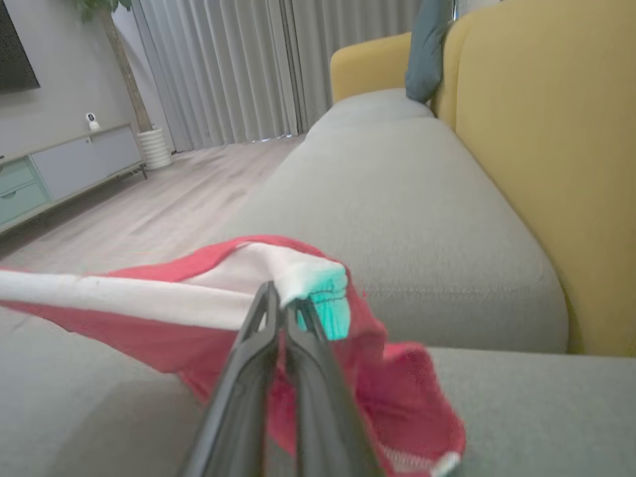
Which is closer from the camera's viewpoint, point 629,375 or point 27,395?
point 629,375

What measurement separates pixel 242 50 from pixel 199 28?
19.58 inches

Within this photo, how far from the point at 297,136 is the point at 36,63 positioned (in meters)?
2.300

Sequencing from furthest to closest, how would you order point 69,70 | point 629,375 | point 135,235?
point 69,70 → point 135,235 → point 629,375

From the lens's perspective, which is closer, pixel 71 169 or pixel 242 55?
pixel 71 169

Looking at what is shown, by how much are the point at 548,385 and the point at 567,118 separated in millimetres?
377

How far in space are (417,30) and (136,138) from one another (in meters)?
2.383

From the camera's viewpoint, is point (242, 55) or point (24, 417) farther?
point (242, 55)

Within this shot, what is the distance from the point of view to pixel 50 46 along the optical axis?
93.88 inches

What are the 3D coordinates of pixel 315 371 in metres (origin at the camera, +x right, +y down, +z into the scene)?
(-0.001, 0.028, 0.068)

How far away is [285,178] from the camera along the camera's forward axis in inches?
33.37

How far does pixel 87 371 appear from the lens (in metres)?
0.302

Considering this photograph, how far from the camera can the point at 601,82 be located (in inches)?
15.57

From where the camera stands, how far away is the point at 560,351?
0.417m

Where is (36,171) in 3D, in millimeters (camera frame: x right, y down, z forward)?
(-1790, -440, 1893)

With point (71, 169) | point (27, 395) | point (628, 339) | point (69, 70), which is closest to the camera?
point (27, 395)

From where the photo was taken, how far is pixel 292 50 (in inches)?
128.81

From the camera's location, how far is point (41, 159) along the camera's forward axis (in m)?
1.932

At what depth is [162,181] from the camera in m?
2.696

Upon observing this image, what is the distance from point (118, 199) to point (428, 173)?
2.451 meters

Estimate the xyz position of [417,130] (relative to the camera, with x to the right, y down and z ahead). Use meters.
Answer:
(0.313, -0.344, 1.121)

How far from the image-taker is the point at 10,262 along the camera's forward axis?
1.604m

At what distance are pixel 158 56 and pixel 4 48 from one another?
1699 mm
